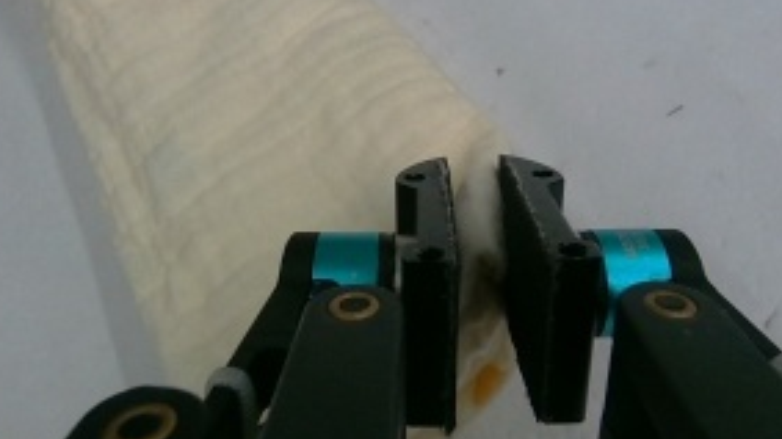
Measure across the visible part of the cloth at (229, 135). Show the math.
Physical span ≈ 9.2 cm
Opposite edges: (104, 184), (426, 60)
Span in pixels = √((426 - 104)² + (184 - 60)²) = 345 px
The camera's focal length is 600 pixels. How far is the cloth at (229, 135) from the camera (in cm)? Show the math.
Distance = focal length × physical span / span in pixels = 600 × 9.2 / 345 = 16.0 cm
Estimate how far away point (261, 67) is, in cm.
15.3
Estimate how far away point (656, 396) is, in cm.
5.9
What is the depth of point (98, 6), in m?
0.177
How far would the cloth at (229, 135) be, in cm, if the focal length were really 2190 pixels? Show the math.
Distance = focal length × physical span / span in pixels = 2190 × 9.2 / 345 = 58.4 cm
